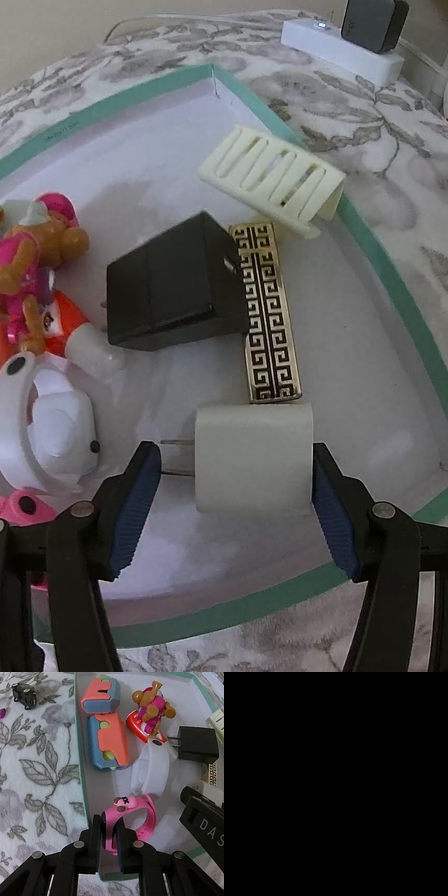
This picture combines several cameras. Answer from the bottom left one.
Operator: Give the depth of the black toy car at pixel <23, 692> relative to the camera.
Robot: 12.7 centimetres
Operator: What distance separates the pink toy watch at pixel <135, 815> from the camera?
Robot: 14.3 centimetres
Operator: Am I right that the spot at <24, 757> is closer to the camera than the spot at <138, 850>, or not? Reply YES or NO.
Robot: NO
Operator: Tell me the distance from the viewpoint to the spot at <39, 855>.
Robot: 6.1 centimetres
Operator: Now find how far the teal-rimmed box at pixel <80, 742> is from the black toy car at pixel <23, 692>.
Robot: 12.7 centimetres
Operator: The teal-rimmed box at pixel <80, 742> — depth?
Robot: 13.1 centimetres
Operator: need distance the spot at <96, 743> to the spot at <39, 855>
Robot: 11.1 centimetres
